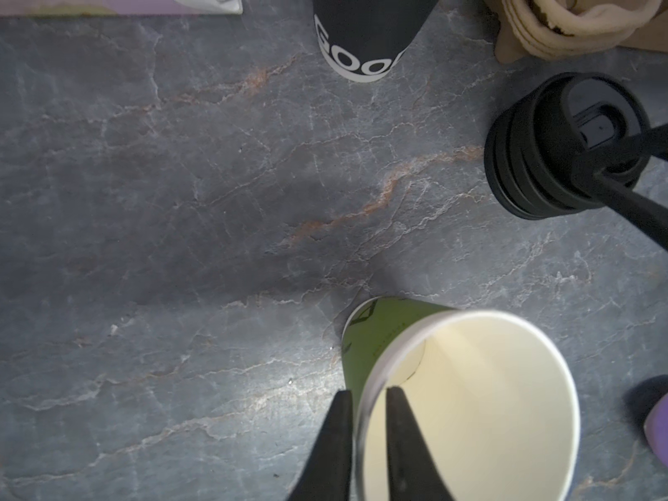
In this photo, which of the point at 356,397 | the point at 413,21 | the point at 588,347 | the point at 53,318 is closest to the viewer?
the point at 356,397

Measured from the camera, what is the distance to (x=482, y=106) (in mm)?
211

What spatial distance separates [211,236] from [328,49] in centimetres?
13.6

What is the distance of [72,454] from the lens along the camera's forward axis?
187mm

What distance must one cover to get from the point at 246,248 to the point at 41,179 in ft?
0.40

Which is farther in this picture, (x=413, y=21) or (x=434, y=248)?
(x=434, y=248)

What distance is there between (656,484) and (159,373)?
422mm

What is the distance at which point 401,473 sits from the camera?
0.06 m

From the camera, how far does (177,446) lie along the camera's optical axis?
19.2cm

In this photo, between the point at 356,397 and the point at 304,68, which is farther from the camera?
the point at 304,68

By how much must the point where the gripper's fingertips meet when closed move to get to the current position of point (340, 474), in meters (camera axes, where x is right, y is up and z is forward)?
(-0.008, 0.004, -0.032)

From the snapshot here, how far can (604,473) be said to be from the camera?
0.725 ft

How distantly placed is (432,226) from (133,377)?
0.717 feet

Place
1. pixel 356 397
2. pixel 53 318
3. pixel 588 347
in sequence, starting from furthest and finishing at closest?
1. pixel 588 347
2. pixel 53 318
3. pixel 356 397

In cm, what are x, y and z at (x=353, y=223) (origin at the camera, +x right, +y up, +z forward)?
(1.5, 1.8, 20.2)

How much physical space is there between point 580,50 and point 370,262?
190 millimetres

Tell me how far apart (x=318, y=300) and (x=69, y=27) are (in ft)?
0.71

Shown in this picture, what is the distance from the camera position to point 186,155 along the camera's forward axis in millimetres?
193

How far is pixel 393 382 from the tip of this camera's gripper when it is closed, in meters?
0.10

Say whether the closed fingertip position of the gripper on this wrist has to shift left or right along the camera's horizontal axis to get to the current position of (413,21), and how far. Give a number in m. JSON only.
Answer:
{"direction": "right", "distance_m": 0.033}

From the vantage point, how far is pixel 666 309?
228 mm

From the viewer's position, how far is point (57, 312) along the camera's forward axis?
187 mm

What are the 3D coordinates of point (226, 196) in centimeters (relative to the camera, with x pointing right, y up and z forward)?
(-7.0, 3.3, 19.5)

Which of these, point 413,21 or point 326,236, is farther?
point 326,236

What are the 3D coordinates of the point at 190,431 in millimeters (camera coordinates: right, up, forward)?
(-90, -108, 193)

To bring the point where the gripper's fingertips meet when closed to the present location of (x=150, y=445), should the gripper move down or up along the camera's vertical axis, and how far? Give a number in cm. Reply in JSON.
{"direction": "down", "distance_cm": 6.4}

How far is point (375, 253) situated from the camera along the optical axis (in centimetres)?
20.3
